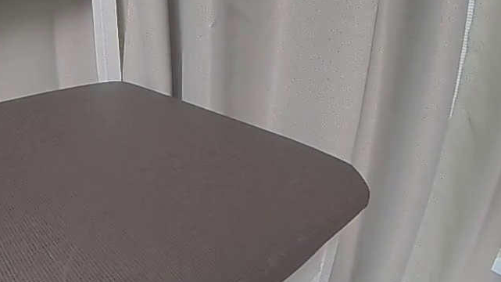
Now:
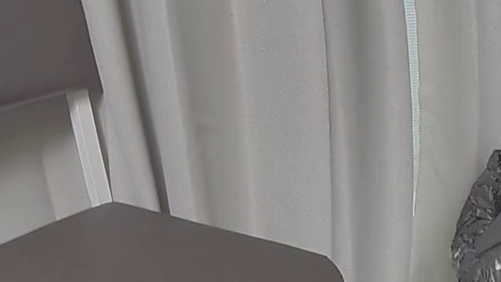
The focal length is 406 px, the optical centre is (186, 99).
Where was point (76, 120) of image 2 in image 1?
out of view
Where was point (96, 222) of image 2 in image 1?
[100, 98]
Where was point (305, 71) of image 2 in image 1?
out of view
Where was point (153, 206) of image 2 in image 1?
[165, 89]
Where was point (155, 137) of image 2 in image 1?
[179, 15]
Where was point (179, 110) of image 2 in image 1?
out of view
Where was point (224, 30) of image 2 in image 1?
out of view
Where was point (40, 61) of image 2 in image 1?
out of view
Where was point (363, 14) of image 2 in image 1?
out of view
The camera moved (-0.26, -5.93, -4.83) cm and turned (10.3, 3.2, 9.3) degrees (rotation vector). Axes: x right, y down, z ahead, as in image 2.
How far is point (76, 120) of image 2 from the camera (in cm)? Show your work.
In image 1: out of view, so can't triangulate
Estimated depth ≈ 60.5 cm
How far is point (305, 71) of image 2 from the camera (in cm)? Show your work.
In image 1: out of view, so can't triangulate
Estimated depth ≈ 53.6 cm
